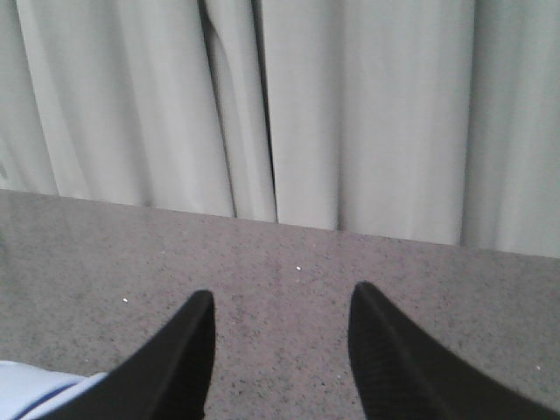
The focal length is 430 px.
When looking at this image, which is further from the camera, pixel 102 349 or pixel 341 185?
pixel 341 185

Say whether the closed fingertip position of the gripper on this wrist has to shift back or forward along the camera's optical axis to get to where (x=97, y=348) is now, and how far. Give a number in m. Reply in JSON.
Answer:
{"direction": "forward", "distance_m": 0.324}

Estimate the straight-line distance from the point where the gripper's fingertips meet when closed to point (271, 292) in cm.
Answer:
39.8

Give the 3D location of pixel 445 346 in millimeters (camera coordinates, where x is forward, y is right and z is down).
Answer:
(417, 157, 140)

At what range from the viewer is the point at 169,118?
2.165 feet

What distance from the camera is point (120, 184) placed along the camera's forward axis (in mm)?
745

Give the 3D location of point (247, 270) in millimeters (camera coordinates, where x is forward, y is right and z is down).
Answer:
(551, -47, 90)

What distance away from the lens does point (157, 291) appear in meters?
0.522

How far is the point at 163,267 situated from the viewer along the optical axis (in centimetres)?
57.1

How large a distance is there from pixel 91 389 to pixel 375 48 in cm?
53.4

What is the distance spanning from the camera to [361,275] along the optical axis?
52.9 cm

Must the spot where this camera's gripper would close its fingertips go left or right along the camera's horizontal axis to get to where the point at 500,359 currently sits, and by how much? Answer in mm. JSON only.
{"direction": "right", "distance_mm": 200}

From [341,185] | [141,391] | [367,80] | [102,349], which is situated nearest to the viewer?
[141,391]

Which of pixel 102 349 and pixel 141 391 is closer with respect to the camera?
pixel 141 391

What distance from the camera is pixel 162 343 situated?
0.085 metres

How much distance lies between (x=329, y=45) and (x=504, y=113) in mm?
223

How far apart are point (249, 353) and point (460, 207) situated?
0.326m

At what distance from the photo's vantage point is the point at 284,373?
39.9cm

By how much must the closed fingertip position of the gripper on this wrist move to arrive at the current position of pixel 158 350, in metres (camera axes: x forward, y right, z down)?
(-0.035, -0.025, -0.003)

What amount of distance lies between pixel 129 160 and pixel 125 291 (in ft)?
0.906

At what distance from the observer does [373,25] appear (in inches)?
20.66

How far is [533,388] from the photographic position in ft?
1.205

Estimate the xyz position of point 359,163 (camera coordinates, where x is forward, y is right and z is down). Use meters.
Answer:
(0.607, 0.108, -0.054)

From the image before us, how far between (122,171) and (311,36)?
401 mm

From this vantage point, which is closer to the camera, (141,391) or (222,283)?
(141,391)

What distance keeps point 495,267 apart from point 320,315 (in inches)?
9.10

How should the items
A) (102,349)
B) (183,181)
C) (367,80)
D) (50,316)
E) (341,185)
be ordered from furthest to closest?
(183,181) > (341,185) > (367,80) > (50,316) > (102,349)
